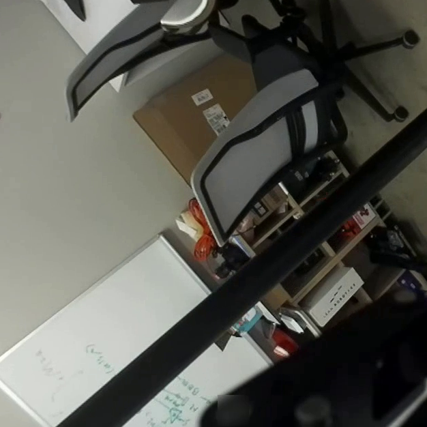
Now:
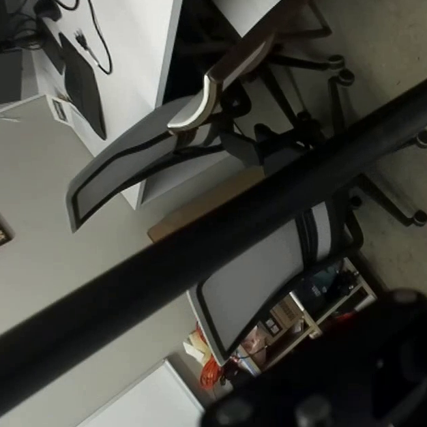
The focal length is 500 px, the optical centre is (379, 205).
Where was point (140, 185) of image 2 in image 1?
[126, 72]
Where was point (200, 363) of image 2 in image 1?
[193, 238]
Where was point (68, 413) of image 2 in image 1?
[75, 280]
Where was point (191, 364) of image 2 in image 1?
[184, 239]
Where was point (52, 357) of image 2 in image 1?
[243, 303]
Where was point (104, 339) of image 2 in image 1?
[265, 291]
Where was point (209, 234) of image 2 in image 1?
[316, 225]
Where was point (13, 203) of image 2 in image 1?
out of view
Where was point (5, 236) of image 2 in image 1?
out of view
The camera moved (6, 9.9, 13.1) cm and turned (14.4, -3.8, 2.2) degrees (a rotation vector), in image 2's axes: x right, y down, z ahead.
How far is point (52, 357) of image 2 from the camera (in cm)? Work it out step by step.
Match in image 1: (243, 303)
Lens distortion: small
Without the rotation = (243, 303) rotated by (-14.4, 3.8, -2.2) degrees = (275, 446)
Shift in x = 275 - 52 = 223 px
Pixels from centre = 275 - 379 = -104 px
Depth = (focal length · move right - pixels from centre · move ahead) / shift = (500 · 6 - (-104) · 13.1) / 223 = (3000 - (-1362.4)) / 223 = 4362.4 / 223 = 19.6 cm
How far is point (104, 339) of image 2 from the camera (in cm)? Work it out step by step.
Match in image 1: (265, 291)
Lens distortion: small
Without the rotation = (265, 291) rotated by (-14.4, 3.8, -2.2) degrees = (298, 431)
Shift in x = 298 - 104 = 194 px
Pixels from centre = 298 - 379 = -81 px
Depth = (focal length · move right - pixels from centre · move ahead) / shift = (500 · 6 - (-81) · 13.1) / 194 = (3000 - (-1061.1)) / 194 = 4061.1 / 194 = 20.9 cm
